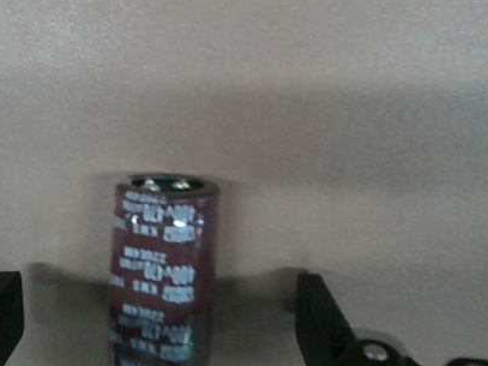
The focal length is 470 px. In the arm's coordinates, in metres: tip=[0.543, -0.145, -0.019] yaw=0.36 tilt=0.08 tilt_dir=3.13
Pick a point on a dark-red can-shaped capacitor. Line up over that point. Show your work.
Dark-red can-shaped capacitor: pixel (161, 275)
Going straight down, the gripper lands at: (159, 298)
Gap right in the image ≈ 0.006 m
Gap up in the image ≈ 0.024 m
Image right, in the arm's axes = (cos(yaw), sin(yaw)) = (cos(0.36), sin(0.36)) = (0.936, 0.352)
Image up, in the arm's axes = (-sin(yaw), cos(yaw)) = (-0.352, 0.936)
Move = gap right × image right + gap up × image up = 0.006 × (0.936, 0.352) + 0.024 × (-0.352, 0.936) = (-0.003, 0.025) m
New position = tip + move = (0.543, -0.145) + (-0.003, 0.025) = (0.540, -0.120) m
Distance to move = √((-0.003)² + 0.025²) = 0.025 m
Lined up before the move (within 0.02 m)? 0.025 ≥ 0.02, so no
